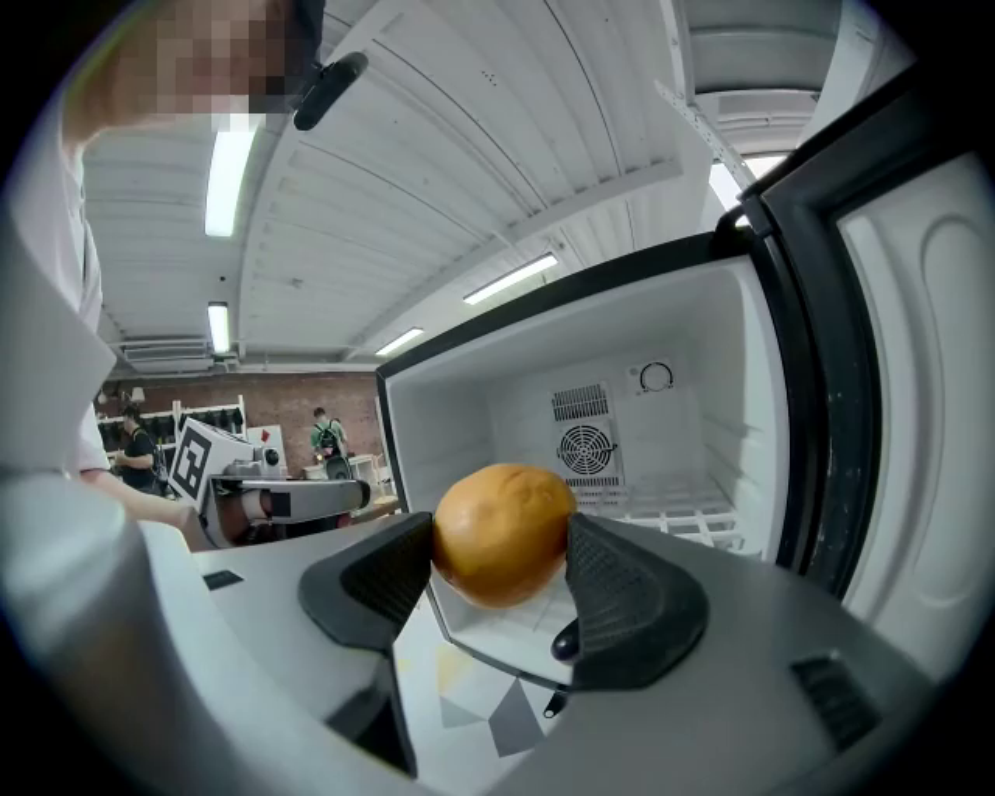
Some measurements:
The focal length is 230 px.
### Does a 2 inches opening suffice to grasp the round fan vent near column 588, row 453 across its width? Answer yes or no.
no

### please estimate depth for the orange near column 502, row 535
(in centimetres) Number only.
8

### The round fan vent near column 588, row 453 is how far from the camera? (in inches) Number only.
14

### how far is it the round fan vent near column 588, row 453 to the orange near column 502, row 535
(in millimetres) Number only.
303

